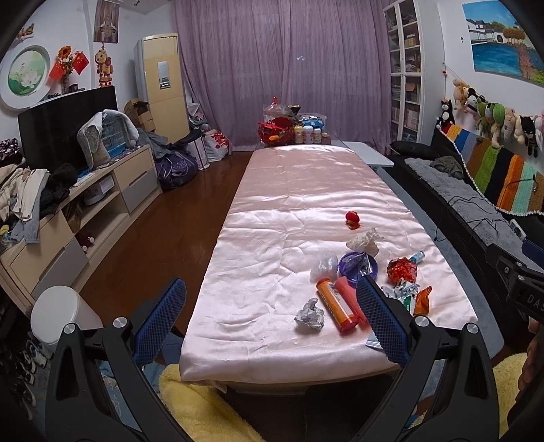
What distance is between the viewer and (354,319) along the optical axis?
26.5 centimetres

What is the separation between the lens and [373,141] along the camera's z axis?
226.3 centimetres

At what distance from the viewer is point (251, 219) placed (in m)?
0.537

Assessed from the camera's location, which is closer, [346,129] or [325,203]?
[325,203]

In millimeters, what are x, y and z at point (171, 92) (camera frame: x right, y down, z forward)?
(-1074, -1338, 1739)

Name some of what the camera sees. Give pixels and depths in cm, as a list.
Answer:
- pink-covered table [289,204]: 58.7 cm

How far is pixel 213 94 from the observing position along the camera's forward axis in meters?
2.118

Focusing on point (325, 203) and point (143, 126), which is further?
point (143, 126)

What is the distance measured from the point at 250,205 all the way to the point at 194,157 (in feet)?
5.642

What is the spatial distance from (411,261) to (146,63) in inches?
97.86

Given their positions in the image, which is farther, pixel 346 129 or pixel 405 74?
pixel 346 129

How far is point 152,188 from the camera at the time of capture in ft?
5.147

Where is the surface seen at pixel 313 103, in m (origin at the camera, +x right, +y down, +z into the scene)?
(0.464, -1.327, 2.109)

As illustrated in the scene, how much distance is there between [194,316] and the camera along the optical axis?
312 mm

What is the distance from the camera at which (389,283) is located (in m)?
0.335

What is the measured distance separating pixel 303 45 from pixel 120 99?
2076 mm

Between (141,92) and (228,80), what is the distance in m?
1.014

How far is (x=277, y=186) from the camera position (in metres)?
0.691
